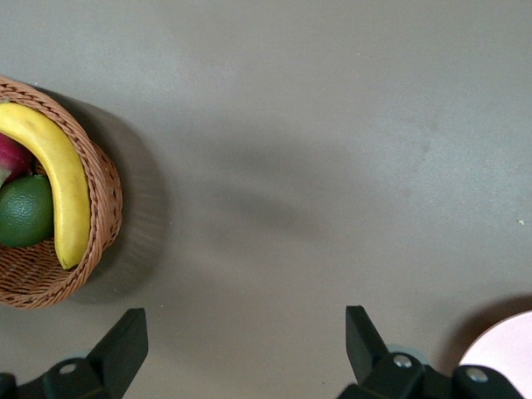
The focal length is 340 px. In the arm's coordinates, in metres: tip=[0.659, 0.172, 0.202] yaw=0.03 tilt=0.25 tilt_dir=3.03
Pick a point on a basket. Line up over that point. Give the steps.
Basket: at (26, 276)
Where the gripper would land: (304, 231)
Gap right in the picture ≈ -0.328 m
Gap up in the picture ≈ -0.059 m
Picture right, in the arm's axes = (cos(yaw), sin(yaw)) = (cos(0.03), sin(0.03)) = (1.000, 0.030)
Picture up, in the arm's axes = (-sin(yaw), cos(yaw)) = (-0.030, 1.000)
Move = gap right × picture right + gap up × picture up = -0.328 × (1.000, 0.030) + (-0.059) × (-0.030, 1.000) = (-0.326, -0.069) m
Target = tip + move = (0.659, 0.172) + (-0.326, -0.069) = (0.333, 0.103) m
Length of the move = √((-0.326)² + (-0.069)²) = 0.333 m
Lined up to begin with (within 0.02 m)? 0.333 ≥ 0.02, so no
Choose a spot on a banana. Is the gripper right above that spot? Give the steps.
Banana: at (23, 123)
Where the gripper would land: (304, 231)
Gap right in the picture ≈ -0.275 m
Gap up in the picture ≈ 0.116 m
Picture right, in the arm's axes = (cos(yaw), sin(yaw)) = (cos(0.03), sin(0.03)) = (1.000, 0.030)
Picture up, in the arm's axes = (-sin(yaw), cos(yaw)) = (-0.030, 1.000)
Move = gap right × picture right + gap up × picture up = -0.275 × (1.000, 0.030) + 0.116 × (-0.030, 1.000) = (-0.278, 0.108) m
Target = tip + move = (0.659, 0.172) + (-0.278, 0.108) = (0.381, 0.280) m
Length of the move = √((-0.278)² + 0.108²) = 0.298 m
Lined up (within 0.02 m)? 0.298 ≥ 0.02, so no
